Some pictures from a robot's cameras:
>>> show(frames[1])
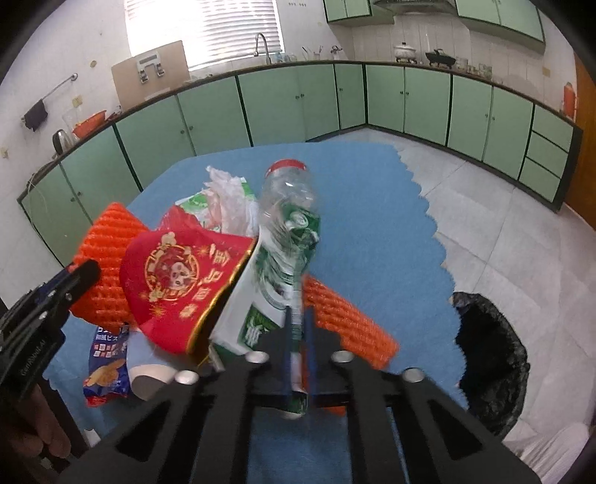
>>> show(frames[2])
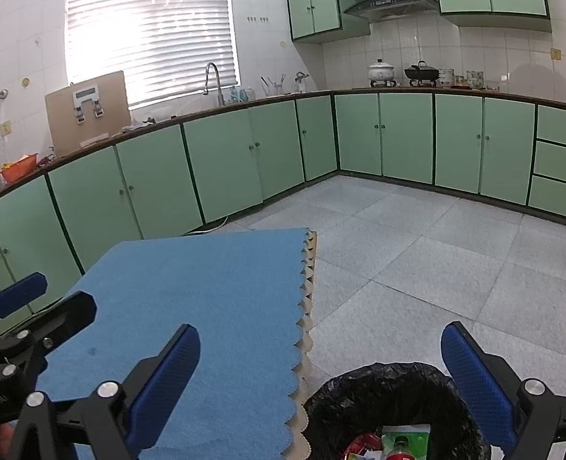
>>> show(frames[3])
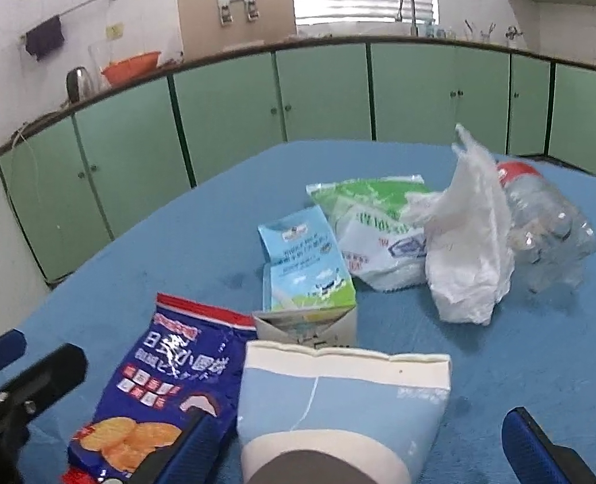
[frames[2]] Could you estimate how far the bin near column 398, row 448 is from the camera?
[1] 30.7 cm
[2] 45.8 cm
2
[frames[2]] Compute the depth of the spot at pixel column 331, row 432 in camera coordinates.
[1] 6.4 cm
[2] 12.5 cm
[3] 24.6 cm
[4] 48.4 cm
4
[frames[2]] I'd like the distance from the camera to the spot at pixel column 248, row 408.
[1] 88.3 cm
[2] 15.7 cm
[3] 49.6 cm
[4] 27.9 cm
4
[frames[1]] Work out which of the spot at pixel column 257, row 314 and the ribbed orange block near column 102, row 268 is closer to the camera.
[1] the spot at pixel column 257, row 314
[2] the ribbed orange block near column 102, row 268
1
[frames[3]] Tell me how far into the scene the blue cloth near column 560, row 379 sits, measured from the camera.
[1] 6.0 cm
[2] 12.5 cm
2
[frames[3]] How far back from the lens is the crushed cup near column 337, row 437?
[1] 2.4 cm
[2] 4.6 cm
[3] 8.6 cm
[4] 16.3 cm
3
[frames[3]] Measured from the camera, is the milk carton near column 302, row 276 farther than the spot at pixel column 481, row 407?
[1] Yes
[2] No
1
